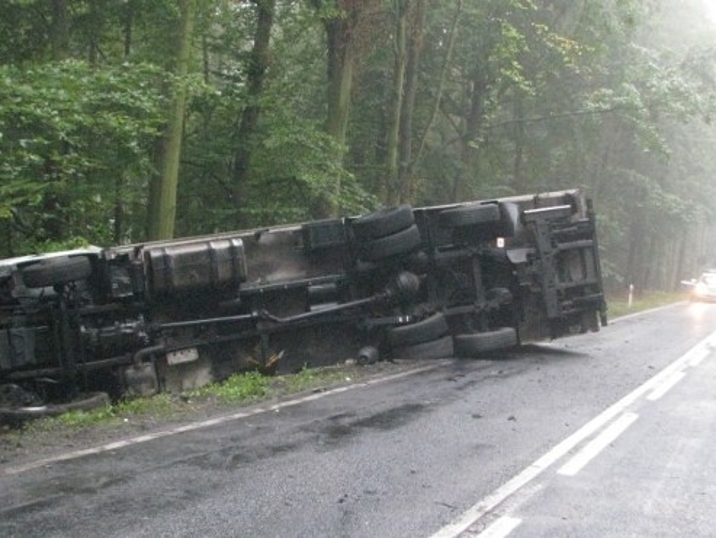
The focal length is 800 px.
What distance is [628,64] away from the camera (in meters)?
27.4

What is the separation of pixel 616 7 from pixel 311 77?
10360 mm

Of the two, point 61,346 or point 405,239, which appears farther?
point 405,239

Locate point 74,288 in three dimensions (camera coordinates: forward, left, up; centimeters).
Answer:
(842, 296, -21)

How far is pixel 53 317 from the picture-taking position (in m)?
8.22

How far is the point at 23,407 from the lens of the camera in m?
7.84

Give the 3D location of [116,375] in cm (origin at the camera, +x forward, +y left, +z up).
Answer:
(878, 263, -117)

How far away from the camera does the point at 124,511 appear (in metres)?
5.08

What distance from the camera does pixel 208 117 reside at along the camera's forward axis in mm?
16760

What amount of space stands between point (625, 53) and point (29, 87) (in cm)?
2343

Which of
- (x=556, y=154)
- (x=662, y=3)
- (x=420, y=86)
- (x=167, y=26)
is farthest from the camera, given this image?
(x=662, y=3)

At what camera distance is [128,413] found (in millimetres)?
8112

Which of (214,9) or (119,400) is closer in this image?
(119,400)

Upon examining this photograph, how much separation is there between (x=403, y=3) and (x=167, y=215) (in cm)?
812

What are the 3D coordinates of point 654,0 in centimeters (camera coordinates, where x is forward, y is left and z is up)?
(2930, -1092, 987)

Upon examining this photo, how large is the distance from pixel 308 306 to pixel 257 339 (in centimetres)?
87

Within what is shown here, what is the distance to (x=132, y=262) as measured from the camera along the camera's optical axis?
882 cm

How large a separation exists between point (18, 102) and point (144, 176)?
5.38 meters

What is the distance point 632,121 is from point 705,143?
17.6 metres

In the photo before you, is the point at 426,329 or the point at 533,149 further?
the point at 533,149

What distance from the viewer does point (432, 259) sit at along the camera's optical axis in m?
11.7

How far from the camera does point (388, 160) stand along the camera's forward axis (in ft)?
60.8

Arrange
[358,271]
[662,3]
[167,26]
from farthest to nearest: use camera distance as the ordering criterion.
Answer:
1. [662,3]
2. [167,26]
3. [358,271]
